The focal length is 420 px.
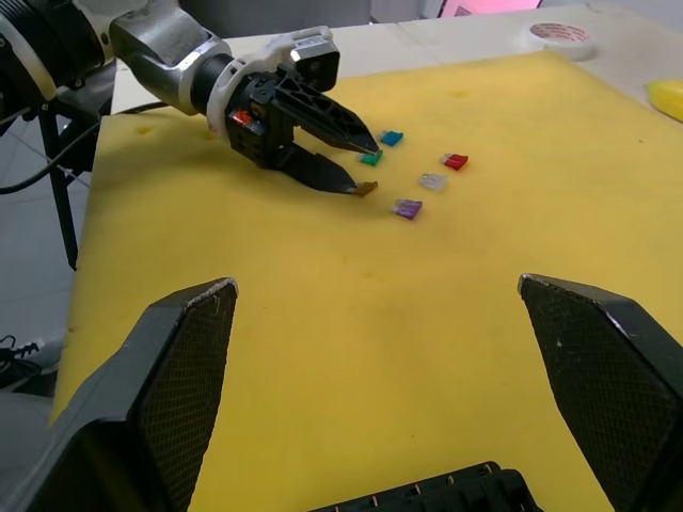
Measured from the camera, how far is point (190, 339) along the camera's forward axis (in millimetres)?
73

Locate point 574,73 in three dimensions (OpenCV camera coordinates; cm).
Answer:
(26.6, -21.0, 48.2)

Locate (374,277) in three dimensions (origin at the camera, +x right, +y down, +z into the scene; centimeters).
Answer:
(1.8, 1.4, 24.7)

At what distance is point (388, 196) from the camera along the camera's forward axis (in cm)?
30.3

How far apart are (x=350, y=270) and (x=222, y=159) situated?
14.9cm

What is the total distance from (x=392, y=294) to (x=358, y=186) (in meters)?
0.104

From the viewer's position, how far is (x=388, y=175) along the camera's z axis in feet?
1.057

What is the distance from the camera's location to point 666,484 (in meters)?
0.061

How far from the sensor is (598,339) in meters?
0.074

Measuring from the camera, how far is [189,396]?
0.073 metres

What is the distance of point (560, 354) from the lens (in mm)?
88

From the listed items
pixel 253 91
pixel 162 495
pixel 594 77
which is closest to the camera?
pixel 162 495

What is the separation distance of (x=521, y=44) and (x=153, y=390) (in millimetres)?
658

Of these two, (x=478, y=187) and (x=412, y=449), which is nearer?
(x=412, y=449)

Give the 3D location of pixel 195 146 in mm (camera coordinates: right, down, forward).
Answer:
(-120, -87, 339)

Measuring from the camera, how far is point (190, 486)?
2.86 inches

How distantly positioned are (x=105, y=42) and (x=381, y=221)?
0.772ft

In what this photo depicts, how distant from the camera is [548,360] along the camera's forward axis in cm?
9.4

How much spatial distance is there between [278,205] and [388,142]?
0.408ft

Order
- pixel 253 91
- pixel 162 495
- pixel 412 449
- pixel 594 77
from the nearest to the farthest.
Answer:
pixel 162 495 → pixel 412 449 → pixel 253 91 → pixel 594 77

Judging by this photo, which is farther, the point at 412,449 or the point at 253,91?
the point at 253,91

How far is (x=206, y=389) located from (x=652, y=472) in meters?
0.075

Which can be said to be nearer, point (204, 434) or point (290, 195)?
point (204, 434)
